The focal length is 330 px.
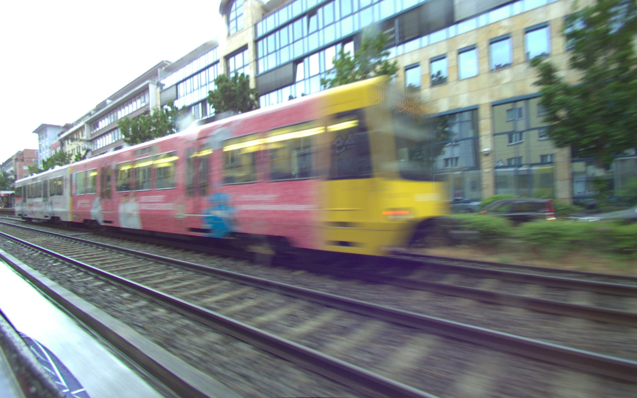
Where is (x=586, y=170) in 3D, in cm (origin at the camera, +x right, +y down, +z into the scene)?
(1271, -124, 1541)

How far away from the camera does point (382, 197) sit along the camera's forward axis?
5374 millimetres

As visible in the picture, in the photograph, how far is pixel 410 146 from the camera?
497 centimetres

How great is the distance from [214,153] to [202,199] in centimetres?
124

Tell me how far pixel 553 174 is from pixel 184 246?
55.9 ft

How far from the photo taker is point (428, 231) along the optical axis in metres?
4.93

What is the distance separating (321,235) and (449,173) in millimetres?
2458

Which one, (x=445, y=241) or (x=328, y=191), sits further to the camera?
(x=328, y=191)

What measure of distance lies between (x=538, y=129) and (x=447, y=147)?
15.2 m

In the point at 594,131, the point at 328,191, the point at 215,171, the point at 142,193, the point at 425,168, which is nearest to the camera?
the point at 425,168

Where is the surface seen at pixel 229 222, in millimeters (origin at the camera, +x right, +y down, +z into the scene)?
(-2054, 588, 8082)

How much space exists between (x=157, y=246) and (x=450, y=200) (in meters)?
9.72

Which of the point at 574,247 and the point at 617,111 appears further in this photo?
the point at 617,111

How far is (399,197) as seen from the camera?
17.1 feet

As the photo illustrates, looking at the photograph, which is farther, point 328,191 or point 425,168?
point 328,191

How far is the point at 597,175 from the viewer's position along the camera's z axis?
15.2 metres

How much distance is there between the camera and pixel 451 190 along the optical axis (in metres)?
4.68

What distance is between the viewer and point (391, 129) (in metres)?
5.30

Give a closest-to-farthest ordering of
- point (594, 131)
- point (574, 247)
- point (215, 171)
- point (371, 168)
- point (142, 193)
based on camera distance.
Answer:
point (371, 168), point (574, 247), point (215, 171), point (142, 193), point (594, 131)

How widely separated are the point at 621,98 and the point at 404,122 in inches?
492

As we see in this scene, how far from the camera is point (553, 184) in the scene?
16.2 metres

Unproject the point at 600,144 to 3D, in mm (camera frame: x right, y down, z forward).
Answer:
(10790, -1949, 12472)

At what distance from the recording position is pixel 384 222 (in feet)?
18.0
